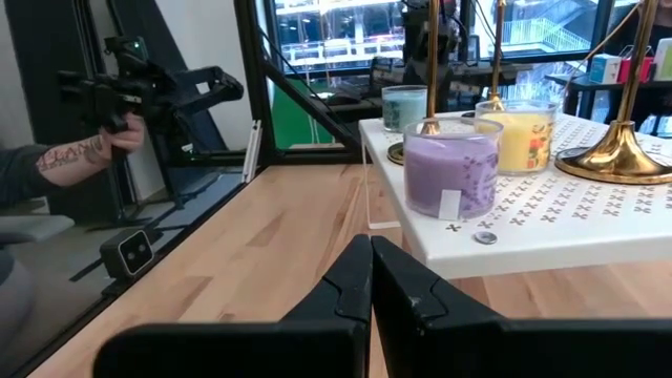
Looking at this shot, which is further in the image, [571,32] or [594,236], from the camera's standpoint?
[571,32]

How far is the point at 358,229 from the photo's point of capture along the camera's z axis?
494 millimetres

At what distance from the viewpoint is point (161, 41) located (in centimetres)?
274.3

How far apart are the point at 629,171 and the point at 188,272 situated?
443mm

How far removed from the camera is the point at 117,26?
7.593 ft

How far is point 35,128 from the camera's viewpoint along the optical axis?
2.329 m

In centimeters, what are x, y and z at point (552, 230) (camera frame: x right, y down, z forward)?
(9.9, 1.9, 15.8)

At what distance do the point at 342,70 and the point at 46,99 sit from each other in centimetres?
247.4

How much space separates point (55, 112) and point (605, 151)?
303.6cm

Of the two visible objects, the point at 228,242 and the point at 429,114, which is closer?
the point at 429,114

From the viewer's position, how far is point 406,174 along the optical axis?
0.625 ft

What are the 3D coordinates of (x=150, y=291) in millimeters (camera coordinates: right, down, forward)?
(-224, 119, 394)

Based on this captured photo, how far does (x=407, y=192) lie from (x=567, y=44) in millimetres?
3993

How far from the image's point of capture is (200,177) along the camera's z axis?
10.743 feet

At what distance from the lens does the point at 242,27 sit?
0.702 m

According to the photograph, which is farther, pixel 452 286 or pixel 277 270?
pixel 277 270

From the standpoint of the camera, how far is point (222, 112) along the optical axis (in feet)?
12.073

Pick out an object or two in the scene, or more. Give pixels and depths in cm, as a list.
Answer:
- stand [546, 226]: 16.3 cm
